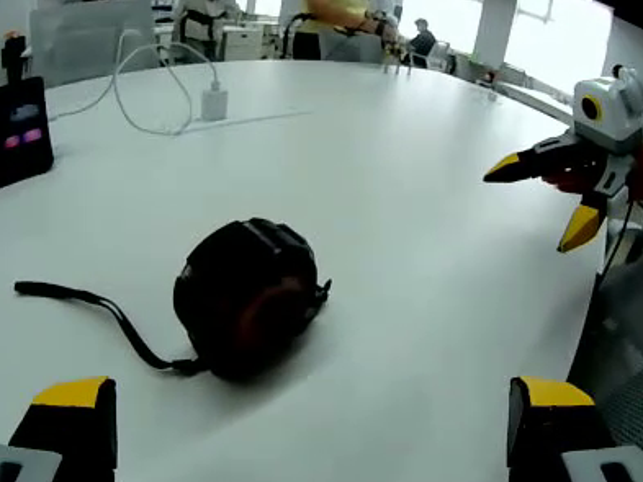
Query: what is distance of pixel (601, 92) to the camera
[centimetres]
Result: About 22.1 cm.
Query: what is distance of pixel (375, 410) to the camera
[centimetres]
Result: About 20.3 cm.
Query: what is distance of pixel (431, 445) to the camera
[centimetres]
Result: About 18.4 cm.
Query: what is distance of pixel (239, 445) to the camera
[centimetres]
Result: About 17.2 cm.
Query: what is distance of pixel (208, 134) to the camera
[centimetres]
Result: About 52.1 cm.
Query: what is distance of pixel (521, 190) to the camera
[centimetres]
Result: About 54.1 cm.
